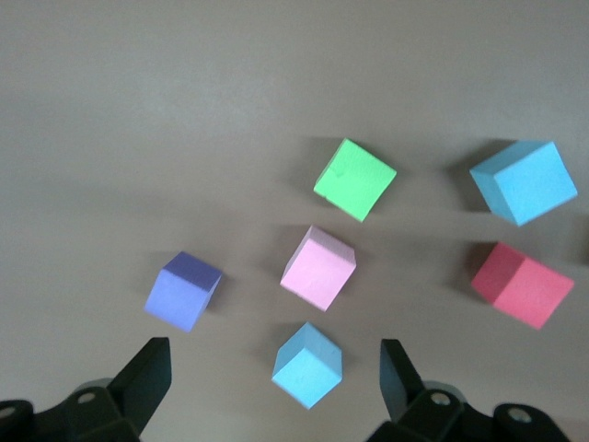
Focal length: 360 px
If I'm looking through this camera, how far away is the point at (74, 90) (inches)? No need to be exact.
The camera is 16 inches from the point at (74, 90).

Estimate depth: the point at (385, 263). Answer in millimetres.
Approximately 438 millimetres.

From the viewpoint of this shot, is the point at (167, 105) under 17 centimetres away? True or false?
False

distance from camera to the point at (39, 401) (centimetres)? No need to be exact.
Somewhere near 53 centimetres.

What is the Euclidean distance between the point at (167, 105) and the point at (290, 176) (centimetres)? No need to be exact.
That's roughly 16 centimetres.

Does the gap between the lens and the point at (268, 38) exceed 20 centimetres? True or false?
True

